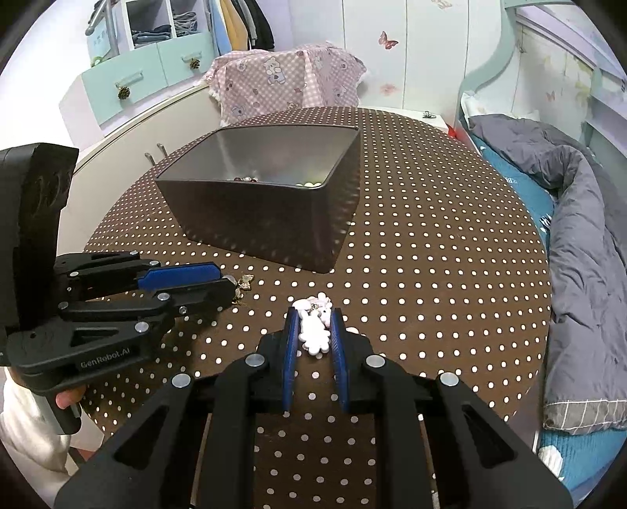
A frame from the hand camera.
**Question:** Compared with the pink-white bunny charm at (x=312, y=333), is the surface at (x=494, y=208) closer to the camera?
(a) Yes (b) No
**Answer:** (b) No

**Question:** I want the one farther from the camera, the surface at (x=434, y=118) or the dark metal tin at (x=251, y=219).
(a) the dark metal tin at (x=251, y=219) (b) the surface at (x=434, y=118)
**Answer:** (b) the surface at (x=434, y=118)

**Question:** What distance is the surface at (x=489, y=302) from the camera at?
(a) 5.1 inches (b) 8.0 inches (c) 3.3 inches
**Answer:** (a) 5.1 inches

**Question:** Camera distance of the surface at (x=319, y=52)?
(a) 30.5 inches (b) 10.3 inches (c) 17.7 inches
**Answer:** (a) 30.5 inches

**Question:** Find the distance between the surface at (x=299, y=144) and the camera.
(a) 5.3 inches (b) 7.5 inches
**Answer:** (b) 7.5 inches

